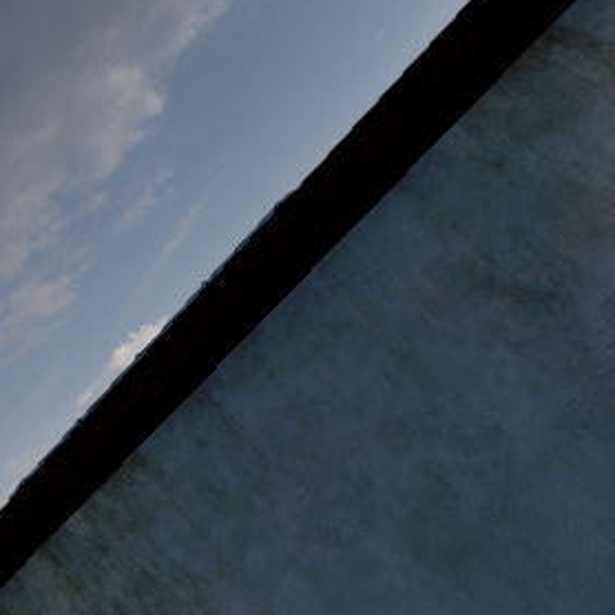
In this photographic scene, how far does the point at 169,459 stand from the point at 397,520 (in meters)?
1.00

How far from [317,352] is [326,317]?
16 centimetres

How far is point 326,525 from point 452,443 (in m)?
0.64

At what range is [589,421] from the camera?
2.92 meters

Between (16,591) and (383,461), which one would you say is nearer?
(383,461)

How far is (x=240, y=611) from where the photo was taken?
3408 millimetres

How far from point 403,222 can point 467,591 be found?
1433 mm

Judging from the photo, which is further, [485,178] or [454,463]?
[454,463]

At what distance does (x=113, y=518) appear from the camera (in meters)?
3.49

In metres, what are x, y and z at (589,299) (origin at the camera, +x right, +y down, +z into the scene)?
(0.96, -0.06, 2.83)

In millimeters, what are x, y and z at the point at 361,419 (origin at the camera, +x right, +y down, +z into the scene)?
(186, 425, 3111)

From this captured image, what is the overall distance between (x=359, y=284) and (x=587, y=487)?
1.05 meters

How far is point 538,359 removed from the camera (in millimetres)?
2911

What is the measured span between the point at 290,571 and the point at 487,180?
183 centimetres

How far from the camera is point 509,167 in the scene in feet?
9.15

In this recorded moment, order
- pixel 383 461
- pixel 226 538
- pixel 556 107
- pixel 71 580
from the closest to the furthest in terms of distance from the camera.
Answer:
pixel 556 107, pixel 383 461, pixel 226 538, pixel 71 580

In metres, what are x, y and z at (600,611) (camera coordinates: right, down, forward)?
(0.98, 1.03, 3.04)

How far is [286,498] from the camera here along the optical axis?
3254mm

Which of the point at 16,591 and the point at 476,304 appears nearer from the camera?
the point at 476,304

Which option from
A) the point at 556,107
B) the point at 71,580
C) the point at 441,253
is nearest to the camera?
the point at 556,107

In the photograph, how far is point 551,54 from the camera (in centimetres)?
268

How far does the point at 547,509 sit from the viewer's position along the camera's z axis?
3013 millimetres

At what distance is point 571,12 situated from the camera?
8.65 ft
